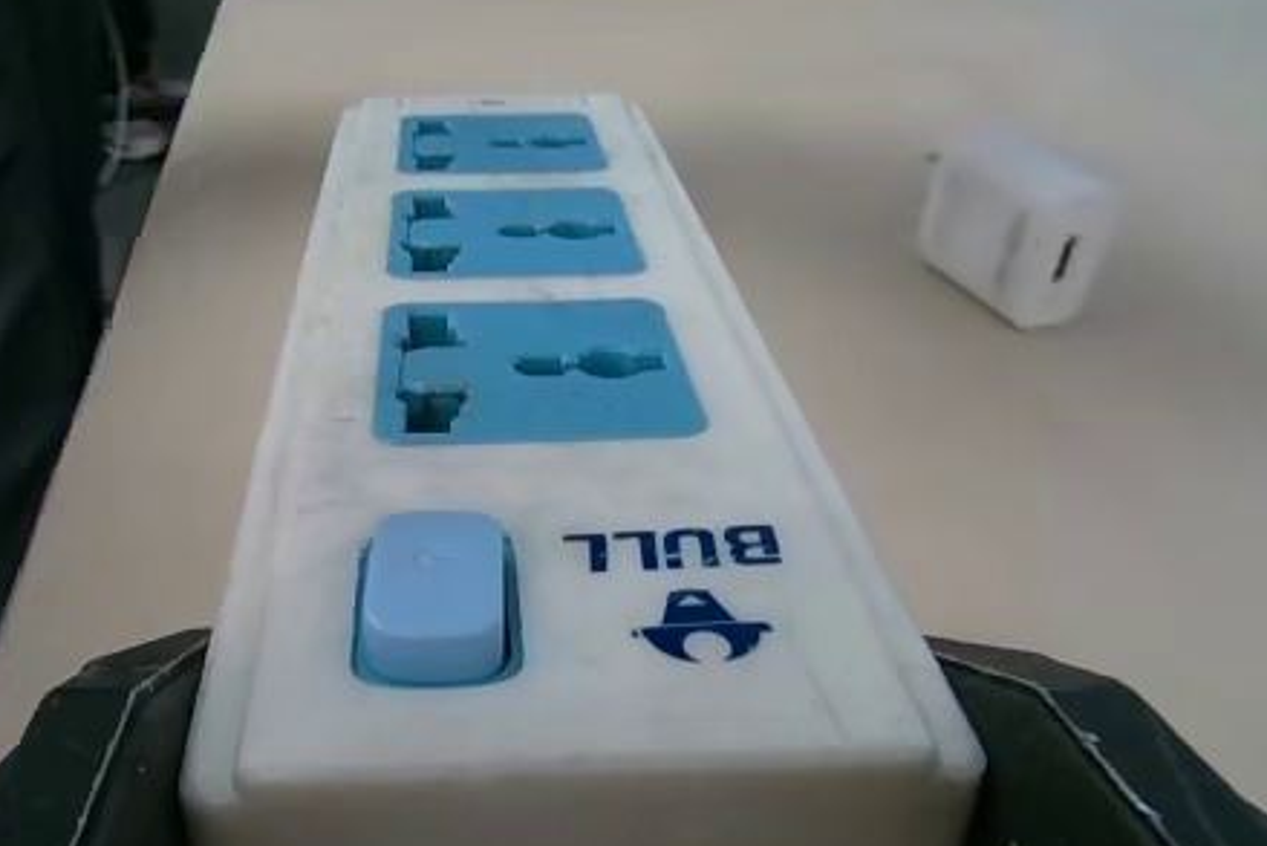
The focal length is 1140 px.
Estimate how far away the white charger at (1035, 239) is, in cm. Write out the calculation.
Actual span ≈ 4.9 cm
Edge pixels: (931, 183), (1098, 274)
Span in pixels = √((1098 - 931)² + (274 - 183)²) = 190 px
Distance from the camera = focal length × actual span / span in pixels = 1140 × 4.9 / 190 = 29.4 cm
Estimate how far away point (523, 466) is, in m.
0.102
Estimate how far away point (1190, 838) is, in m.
0.063
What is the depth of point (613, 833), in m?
0.076
